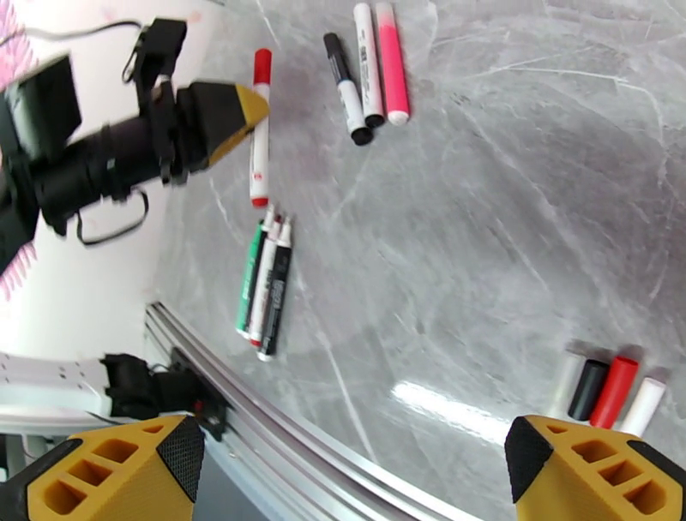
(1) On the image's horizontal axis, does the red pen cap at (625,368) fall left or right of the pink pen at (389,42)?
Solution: right
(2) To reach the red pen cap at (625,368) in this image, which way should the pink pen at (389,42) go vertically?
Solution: down
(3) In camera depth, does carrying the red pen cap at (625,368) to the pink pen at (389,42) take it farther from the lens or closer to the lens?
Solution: farther
